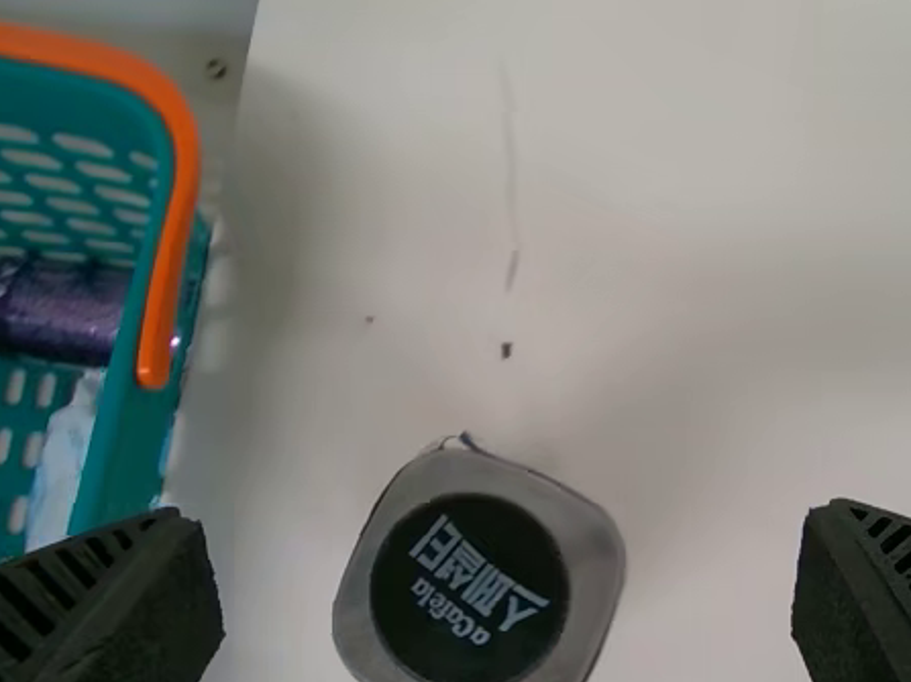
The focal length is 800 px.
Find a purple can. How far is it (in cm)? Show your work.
Pixel: (33, 306)
Edge pixels: (11, 351), (23, 256)
Span in the image = sqrt((23 - 11)**2 + (351 - 256)**2) = 96 px
Actual span ~ 5.1 cm
Distance = focal length * actual span / span in the image = 800 * 5.1 / 96 = 42.5 cm
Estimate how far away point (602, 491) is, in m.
0.324
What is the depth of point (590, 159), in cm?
34.8
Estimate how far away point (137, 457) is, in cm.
27.9
